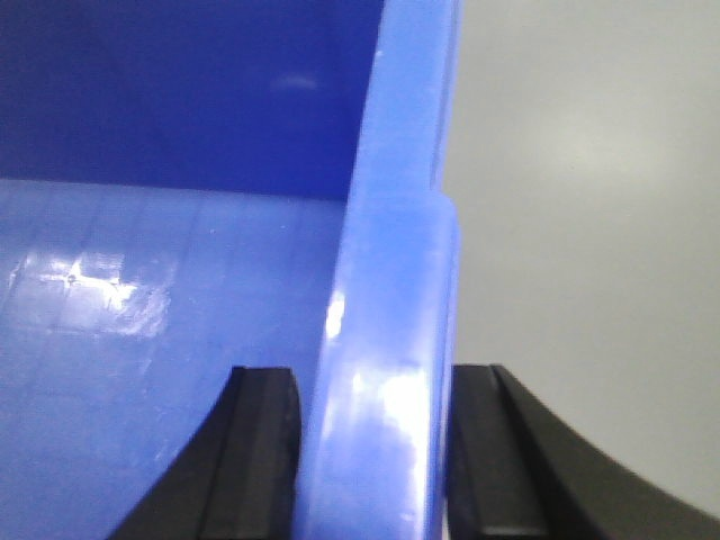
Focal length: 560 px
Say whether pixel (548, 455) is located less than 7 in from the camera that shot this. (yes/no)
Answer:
Yes.
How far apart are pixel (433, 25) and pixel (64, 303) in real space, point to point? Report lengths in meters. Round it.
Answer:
Approx. 0.26 m.
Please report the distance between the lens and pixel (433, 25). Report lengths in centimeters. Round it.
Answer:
Approx. 12 cm.
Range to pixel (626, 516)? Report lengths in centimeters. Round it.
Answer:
Approx. 7 cm.
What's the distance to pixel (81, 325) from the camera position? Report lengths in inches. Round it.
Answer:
Approx. 12 in.
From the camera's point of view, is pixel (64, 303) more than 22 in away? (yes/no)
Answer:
No.
